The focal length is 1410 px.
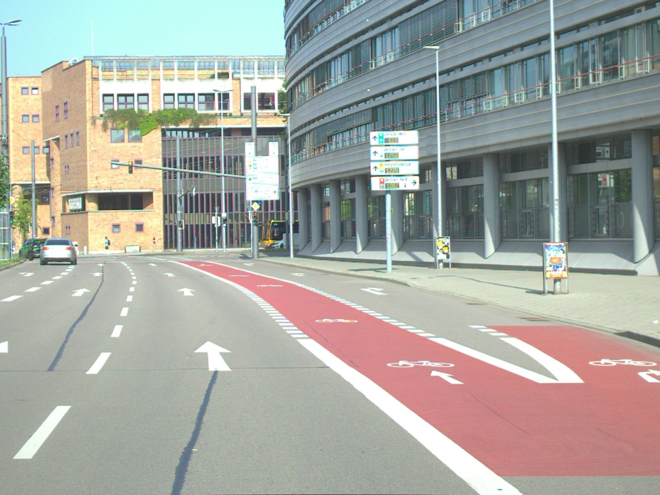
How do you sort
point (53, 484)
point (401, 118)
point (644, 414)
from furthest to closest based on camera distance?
point (401, 118), point (644, 414), point (53, 484)

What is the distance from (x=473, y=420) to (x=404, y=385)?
2872 mm

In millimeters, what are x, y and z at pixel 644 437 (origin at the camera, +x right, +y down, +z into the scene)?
(2387, 1435, 10757)

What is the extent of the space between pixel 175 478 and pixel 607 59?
36.1 m

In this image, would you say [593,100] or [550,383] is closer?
[550,383]

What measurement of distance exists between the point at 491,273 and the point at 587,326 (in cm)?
2145

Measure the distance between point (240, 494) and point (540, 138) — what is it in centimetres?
4081

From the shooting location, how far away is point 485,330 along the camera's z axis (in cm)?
2331

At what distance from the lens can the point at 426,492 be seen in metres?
8.47

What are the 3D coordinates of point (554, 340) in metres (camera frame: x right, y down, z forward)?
(3.35, 1.37, 21.10)

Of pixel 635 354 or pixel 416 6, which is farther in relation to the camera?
pixel 416 6

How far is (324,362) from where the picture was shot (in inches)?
685

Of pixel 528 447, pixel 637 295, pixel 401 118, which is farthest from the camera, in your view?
pixel 401 118

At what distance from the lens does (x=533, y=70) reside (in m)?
49.0

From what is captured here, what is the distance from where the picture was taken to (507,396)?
13.7 meters

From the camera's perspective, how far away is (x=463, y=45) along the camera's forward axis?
55.3 metres

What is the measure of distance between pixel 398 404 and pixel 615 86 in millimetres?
31368

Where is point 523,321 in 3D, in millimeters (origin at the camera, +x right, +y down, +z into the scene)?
(3536, 1349, 25828)

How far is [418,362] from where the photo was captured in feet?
57.0

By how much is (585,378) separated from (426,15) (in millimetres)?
45610

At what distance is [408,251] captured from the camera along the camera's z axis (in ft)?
212

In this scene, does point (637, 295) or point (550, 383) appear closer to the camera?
point (550, 383)

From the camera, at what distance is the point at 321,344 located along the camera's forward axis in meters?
20.4
